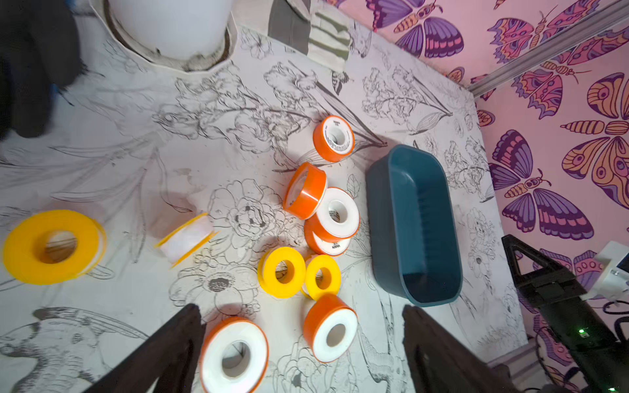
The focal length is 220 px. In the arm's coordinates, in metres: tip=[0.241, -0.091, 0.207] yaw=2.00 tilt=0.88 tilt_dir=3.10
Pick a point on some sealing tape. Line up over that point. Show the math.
Sealing tape: at (42, 268)
Where the gripper would land: (223, 283)
Error right in the picture ≈ -0.148 m
Error up in the picture ≈ 0.018 m
Picture right, in the arm's axes = (cos(yaw), sin(yaw)) = (cos(2.00), sin(2.00)) = (-0.416, 0.909)
Picture up, in the arm's axes = (-sin(yaw), cos(yaw)) = (-0.909, -0.416)
Move = error right * picture right + error up * picture up = -0.148 * (-0.416, 0.909) + 0.018 * (-0.909, -0.416) = (0.045, -0.142) m
Goal = tip + move = (0.241, -0.091) + (0.045, -0.142) = (0.286, -0.233) m
Distance to move = sqrt(0.045^2 + (-0.142)^2) = 0.149 m
Lined up before moving (within 0.02 m)? 0.149 >= 0.02, so no
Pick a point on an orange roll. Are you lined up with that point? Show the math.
Orange roll: at (333, 137)
Where the gripper would land: (223, 283)
Error right in the picture ≈ 0.156 m
Error up in the picture ≈ 0.217 m
Picture right, in the arm's axes = (cos(yaw), sin(yaw)) = (cos(2.00), sin(2.00)) = (-0.416, 0.909)
Picture up, in the arm's axes = (-sin(yaw), cos(yaw)) = (-0.909, -0.416)
Move = error right * picture right + error up * picture up = 0.156 * (-0.416, 0.909) + 0.217 * (-0.909, -0.416) = (-0.262, 0.052) m
Goal = tip + move = (0.241, -0.091) + (-0.262, 0.052) = (-0.021, -0.039) m
Distance to move = sqrt((-0.262)^2 + 0.052^2) = 0.267 m
Lined up (within 0.02 m)? 0.267 >= 0.02, so no
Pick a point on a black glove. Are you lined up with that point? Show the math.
Black glove: at (53, 45)
Where the gripper would land: (223, 283)
Error right in the picture ≈ -0.183 m
Error up in the picture ≈ 0.211 m
Picture right, in the arm's axes = (cos(yaw), sin(yaw)) = (cos(2.00), sin(2.00)) = (-0.416, 0.909)
Picture up, in the arm's axes = (-sin(yaw), cos(yaw)) = (-0.909, -0.416)
Move = error right * picture right + error up * picture up = -0.183 * (-0.416, 0.909) + 0.211 * (-0.909, -0.416) = (-0.116, -0.254) m
Goal = tip + move = (0.241, -0.091) + (-0.116, -0.254) = (0.125, -0.345) m
Distance to move = sqrt((-0.116)^2 + (-0.254)^2) = 0.279 m
Lined up (within 0.02 m)? 0.279 >= 0.02, so no
